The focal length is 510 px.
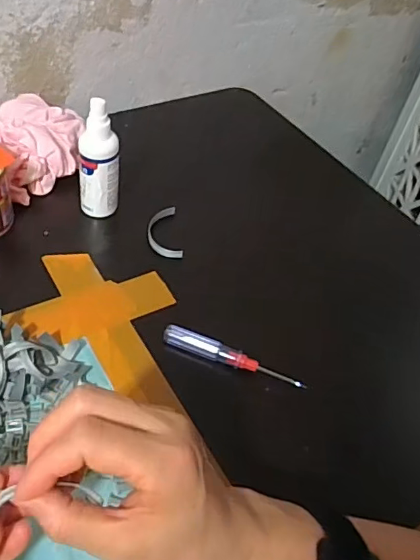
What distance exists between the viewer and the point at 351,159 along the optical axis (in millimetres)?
1111

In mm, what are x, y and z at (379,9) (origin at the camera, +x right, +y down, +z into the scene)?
(273, -440, 822)

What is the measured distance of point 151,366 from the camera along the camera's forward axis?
16.92 inches

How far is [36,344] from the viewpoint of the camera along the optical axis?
0.41 metres

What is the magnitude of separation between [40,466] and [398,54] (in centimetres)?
97.1

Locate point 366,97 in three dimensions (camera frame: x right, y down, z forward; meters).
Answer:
(0.303, -0.357, 1.003)

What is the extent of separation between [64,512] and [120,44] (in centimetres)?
54.1

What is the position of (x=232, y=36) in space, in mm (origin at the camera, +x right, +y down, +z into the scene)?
(32, -345, 702)

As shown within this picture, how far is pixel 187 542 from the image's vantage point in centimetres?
25.5

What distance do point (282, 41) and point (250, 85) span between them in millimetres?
79

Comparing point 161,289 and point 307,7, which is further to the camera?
point 307,7

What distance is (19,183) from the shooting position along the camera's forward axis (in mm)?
524

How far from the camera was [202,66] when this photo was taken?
2.323ft

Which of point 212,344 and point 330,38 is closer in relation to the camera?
point 212,344

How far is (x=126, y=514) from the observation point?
0.25 meters

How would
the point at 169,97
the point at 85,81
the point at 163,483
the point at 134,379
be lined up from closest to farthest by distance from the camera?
the point at 163,483 < the point at 134,379 < the point at 85,81 < the point at 169,97

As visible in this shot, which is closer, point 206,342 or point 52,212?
point 206,342

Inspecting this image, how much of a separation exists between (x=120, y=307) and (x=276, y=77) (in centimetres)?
53.2

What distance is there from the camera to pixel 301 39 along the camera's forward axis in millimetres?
780

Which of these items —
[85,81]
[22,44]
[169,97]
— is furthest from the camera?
[169,97]

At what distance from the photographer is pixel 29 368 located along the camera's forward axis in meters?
0.39

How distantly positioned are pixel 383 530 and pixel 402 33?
84.7 centimetres

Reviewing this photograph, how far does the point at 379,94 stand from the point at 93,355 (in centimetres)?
84.2
